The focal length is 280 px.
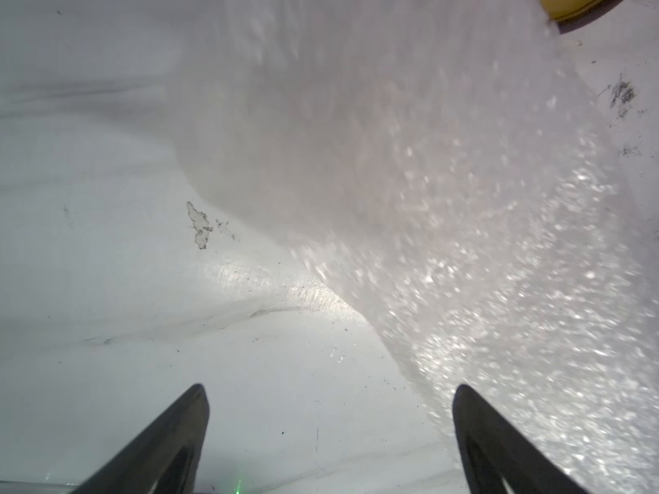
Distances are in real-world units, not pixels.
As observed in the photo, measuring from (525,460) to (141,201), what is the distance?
19.9 centimetres

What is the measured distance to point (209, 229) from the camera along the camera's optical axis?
0.174m

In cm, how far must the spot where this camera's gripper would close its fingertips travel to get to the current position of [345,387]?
14.8

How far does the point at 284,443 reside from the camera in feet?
0.807

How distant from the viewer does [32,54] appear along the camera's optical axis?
0.137m

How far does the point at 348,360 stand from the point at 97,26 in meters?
0.241

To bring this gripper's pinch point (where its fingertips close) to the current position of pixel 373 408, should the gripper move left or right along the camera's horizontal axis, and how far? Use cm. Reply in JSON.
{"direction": "right", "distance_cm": 3.6}

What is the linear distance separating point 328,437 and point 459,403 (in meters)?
0.199

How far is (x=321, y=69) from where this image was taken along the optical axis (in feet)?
0.491

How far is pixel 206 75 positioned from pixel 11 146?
0.357 ft

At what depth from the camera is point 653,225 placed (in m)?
0.205

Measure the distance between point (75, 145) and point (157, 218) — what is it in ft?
0.170

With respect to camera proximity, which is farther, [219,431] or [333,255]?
[219,431]

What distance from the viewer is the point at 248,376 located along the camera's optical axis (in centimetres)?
21.7

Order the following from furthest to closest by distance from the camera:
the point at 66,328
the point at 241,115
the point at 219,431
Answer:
1. the point at 219,431
2. the point at 66,328
3. the point at 241,115

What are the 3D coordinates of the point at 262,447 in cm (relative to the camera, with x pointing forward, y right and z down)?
(24.5, -5.8, 16.4)

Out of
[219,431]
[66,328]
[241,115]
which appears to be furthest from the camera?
[219,431]

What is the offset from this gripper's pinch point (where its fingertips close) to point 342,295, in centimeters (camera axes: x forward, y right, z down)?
(10.4, 0.7, -1.7)

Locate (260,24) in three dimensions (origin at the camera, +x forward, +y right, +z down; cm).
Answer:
(14.0, -3.5, -10.6)

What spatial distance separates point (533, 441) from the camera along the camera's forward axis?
27.6cm

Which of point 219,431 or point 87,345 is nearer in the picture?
point 87,345

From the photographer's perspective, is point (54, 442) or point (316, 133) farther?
point (54, 442)

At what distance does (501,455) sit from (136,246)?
7.83 inches

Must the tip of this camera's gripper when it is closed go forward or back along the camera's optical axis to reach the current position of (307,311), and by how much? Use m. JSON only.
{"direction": "forward", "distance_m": 0.105}

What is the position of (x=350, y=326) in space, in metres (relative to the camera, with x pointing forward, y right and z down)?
(0.210, 0.016, 0.056)

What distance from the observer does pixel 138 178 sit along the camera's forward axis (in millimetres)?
160

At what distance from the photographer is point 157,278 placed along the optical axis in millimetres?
182
